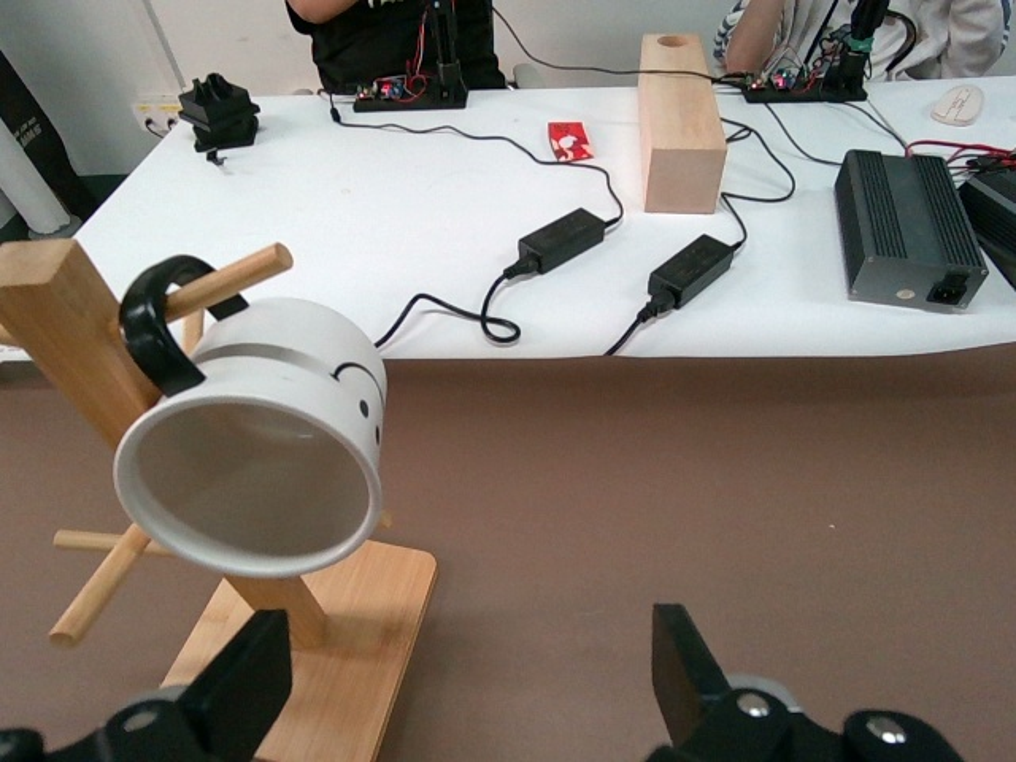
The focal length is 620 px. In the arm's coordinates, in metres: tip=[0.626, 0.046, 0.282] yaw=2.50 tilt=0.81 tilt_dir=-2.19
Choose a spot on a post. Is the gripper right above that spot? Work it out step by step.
Post: pixel (65, 342)
Where the gripper would land: below the picture
Offset right in the picture ≈ -0.144 m
Offset up in the picture ≈ 0.094 m
Picture right, in the arm's axes = (cos(yaw), sin(yaw)) = (cos(2.50), sin(2.50)) = (-0.801, 0.598)
Picture up, in the arm's axes = (-sin(yaw), cos(yaw)) = (-0.598, -0.801)
Move = offset right × picture right + offset up × picture up = -0.144 × (-0.801, 0.598) + 0.094 × (-0.598, -0.801) = (0.059, -0.161) m
Target = tip + move = (0.626, 0.046) + (0.059, -0.161) = (0.685, -0.115) m
Distance to move = √(0.059² + (-0.161)²) = 0.171 m
Lined up (within 0.02 m)? 0.171 ≥ 0.02, so no
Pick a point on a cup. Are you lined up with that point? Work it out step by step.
Cup: pixel (256, 459)
Where the gripper would land: below the picture
Offset right in the picture ≈ -0.106 m
Offset up in the picture ≈ 0.099 m
Picture right, in the arm's axes = (cos(yaw), sin(yaw)) = (cos(2.50), sin(2.50)) = (-0.801, 0.598)
Picture up, in the arm's axes = (-sin(yaw), cos(yaw)) = (-0.598, -0.801)
Move = offset right × picture right + offset up × picture up = -0.106 × (-0.801, 0.598) + 0.099 × (-0.598, -0.801) = (0.026, -0.143) m
Target = tip + move = (0.626, 0.046) + (0.026, -0.143) = (0.652, -0.097) m
Distance to move = √(0.026² + (-0.143)²) = 0.145 m
Lined up (within 0.02 m)? 0.145 ≥ 0.02, so no
